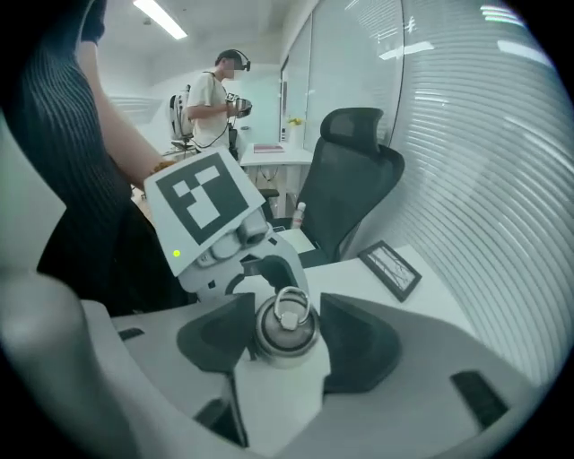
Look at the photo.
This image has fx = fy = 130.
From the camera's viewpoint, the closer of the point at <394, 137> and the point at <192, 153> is the point at <394, 137>.
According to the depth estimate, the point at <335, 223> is 22.3 inches from the camera.
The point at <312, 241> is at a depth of 28.5 inches.
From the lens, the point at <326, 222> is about 24.5 inches away.
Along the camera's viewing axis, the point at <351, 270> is 11.3 inches out.
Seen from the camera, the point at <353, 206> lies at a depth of 19.1 inches.
